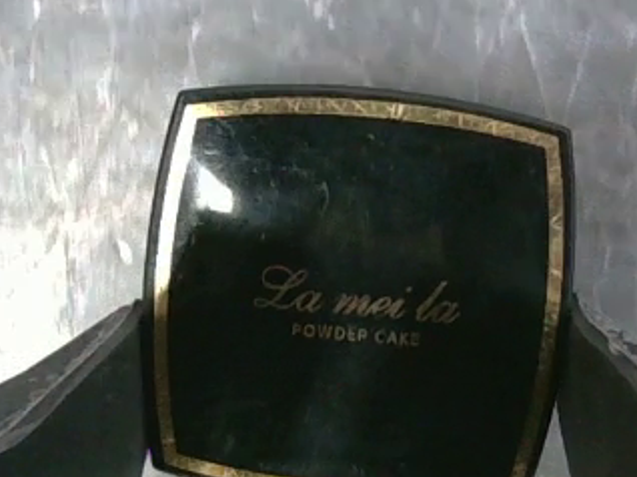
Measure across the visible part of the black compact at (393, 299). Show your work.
Real size ~ 6.5 cm
Endpoints: (147, 282), (567, 312)
Size in pixels = sqrt((567 - 147)**2 + (312 - 282)**2) = 421 px
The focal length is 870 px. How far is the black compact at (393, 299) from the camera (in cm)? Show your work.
Depth = focal length * real size / size in pixels = 870 * 6.5 / 421 = 13.4 cm
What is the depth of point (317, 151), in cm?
13.1
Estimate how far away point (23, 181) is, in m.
0.15
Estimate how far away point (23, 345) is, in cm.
15.5
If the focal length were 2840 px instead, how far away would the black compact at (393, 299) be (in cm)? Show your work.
Depth = focal length * real size / size in pixels = 2840 * 6.5 / 421 = 43.8 cm
